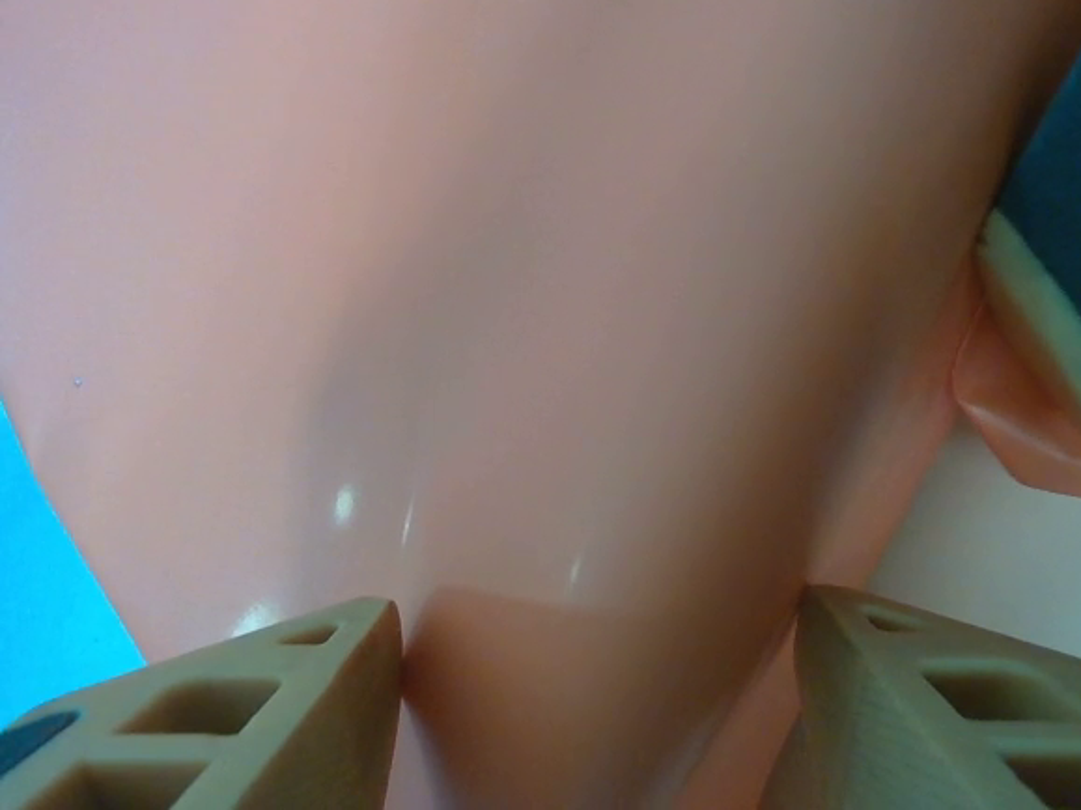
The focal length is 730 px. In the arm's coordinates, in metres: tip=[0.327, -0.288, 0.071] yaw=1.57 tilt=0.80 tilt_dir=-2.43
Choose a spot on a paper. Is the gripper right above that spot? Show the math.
Paper: pixel (561, 288)
Going straight down, the gripper lands at: (596, 622)
Offset right in the picture ≈ 0.006 m, ignoring height (the point only appears left of the landing spot because of the viewpoint)
Offset up in the picture ≈ 0.040 m
Picture right, in the arm's axes = (cos(yaw), sin(yaw)) = (cos(1.57), sin(1.57)) = (0.001, 1.000)
Picture up, in the arm's axes = (-sin(yaw), cos(yaw)) = (-1.000, 0.001)
Move = offset right × picture right + offset up × picture up = 0.006 × (0.001, 1.000) + 0.040 × (-1.000, 0.001) = (-0.040, 0.006) m
New position = tip + move = (0.327, -0.288) + (-0.040, 0.006) = (0.287, -0.282) m
Distance to move = √((-0.040)² + 0.006²) = 0.040 m
Lined up (within 0.02 m)? 0.040 ≥ 0.02, so no
